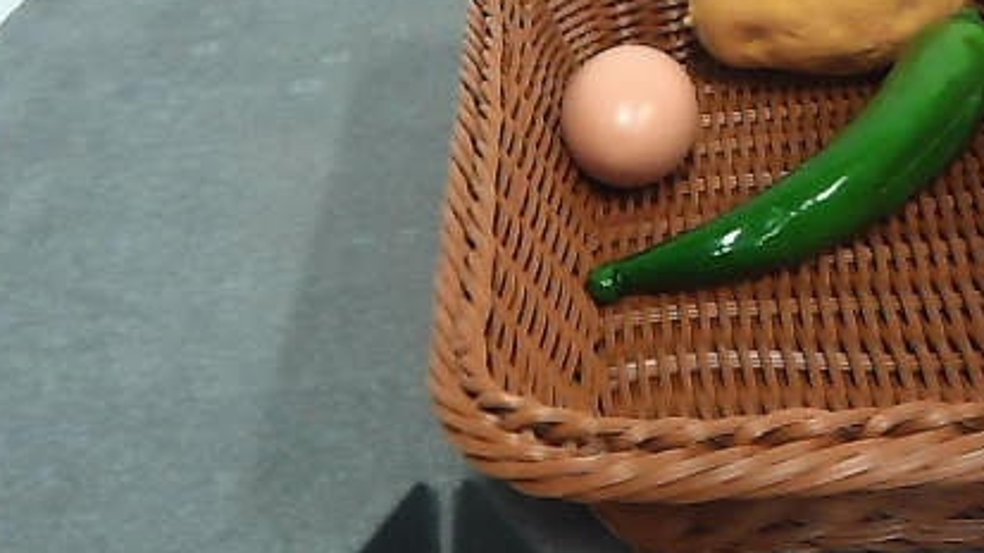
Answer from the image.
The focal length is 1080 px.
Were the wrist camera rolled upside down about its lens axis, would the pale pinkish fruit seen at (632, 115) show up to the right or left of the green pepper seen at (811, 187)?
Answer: right
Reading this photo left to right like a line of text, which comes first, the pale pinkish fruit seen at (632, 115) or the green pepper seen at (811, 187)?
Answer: the pale pinkish fruit
